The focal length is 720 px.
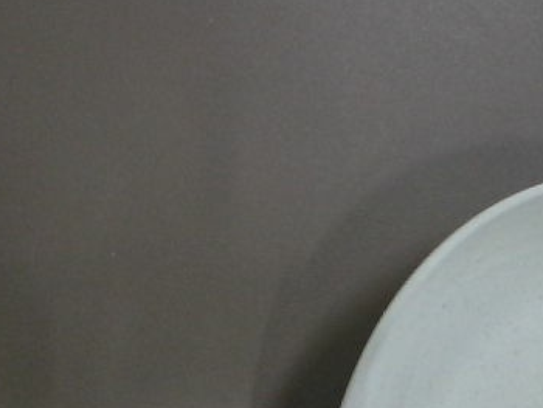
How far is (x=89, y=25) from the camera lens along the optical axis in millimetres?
204

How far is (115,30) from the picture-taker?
0.674 feet

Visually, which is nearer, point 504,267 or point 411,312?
point 411,312

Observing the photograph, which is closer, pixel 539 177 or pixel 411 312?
pixel 411 312

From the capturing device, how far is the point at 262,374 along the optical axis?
0.665 ft

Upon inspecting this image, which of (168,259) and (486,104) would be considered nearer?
(168,259)

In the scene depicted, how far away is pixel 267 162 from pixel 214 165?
1.6cm

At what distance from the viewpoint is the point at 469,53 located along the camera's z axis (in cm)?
23.7

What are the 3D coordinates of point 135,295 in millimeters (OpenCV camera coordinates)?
(-37, 25, 197)

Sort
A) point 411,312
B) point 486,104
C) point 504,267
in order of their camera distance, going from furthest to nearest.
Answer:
point 486,104 > point 504,267 > point 411,312

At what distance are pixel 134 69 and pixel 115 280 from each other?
60 millimetres

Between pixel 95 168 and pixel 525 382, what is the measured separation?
0.464 ft

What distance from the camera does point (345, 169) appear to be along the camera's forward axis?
21.9 centimetres

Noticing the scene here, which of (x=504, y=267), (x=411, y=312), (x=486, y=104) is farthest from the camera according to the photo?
(x=486, y=104)

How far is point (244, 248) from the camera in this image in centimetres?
20.7

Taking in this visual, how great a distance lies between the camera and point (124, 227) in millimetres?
198

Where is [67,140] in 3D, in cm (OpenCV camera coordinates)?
(-5.6, -1.7, 19.7)

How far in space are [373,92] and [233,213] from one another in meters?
0.060

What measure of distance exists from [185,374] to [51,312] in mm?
39

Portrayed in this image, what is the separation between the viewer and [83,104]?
20.0cm

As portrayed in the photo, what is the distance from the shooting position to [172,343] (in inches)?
7.78

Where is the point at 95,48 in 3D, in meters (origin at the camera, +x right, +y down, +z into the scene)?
(-0.050, -0.044, 0.203)
